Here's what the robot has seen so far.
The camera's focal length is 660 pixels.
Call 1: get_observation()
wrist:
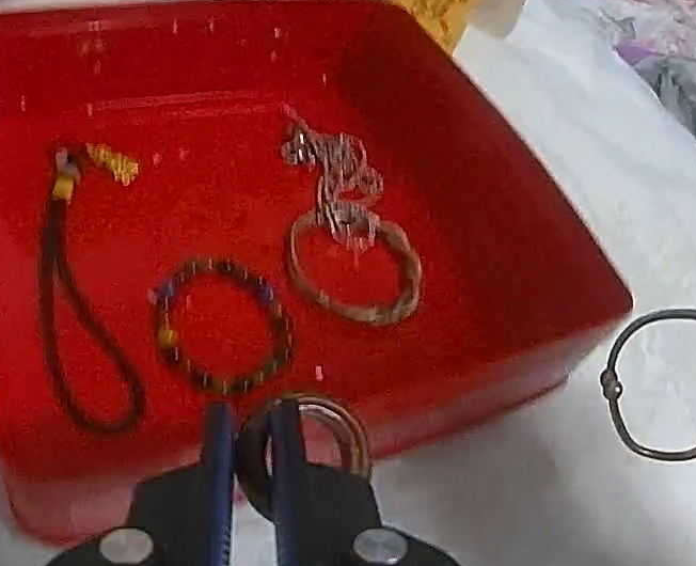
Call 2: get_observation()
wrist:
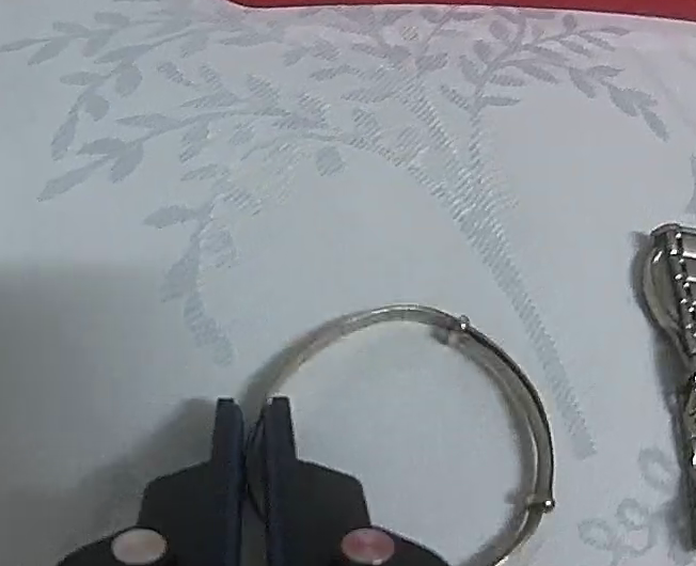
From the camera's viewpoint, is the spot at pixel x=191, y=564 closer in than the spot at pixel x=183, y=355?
Yes.

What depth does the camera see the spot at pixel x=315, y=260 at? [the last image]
Roughly 14.6cm.

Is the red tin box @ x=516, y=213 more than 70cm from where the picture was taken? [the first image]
No.

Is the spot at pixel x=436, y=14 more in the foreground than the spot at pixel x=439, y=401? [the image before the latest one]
No.

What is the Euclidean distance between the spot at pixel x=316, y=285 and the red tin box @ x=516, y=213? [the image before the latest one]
Roughly 10.6cm.

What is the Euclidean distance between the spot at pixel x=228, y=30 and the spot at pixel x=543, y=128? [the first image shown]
Roughly 24.8cm.

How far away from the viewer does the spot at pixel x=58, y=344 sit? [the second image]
Roughly 12.5cm.

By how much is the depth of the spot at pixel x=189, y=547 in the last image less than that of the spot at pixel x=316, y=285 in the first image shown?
22.0cm.

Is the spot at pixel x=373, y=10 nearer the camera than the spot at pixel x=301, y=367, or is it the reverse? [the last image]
The spot at pixel x=301, y=367.

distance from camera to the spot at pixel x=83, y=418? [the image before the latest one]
Roughly 22.7cm.

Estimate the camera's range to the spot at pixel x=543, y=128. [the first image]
Roughly 46.3cm.

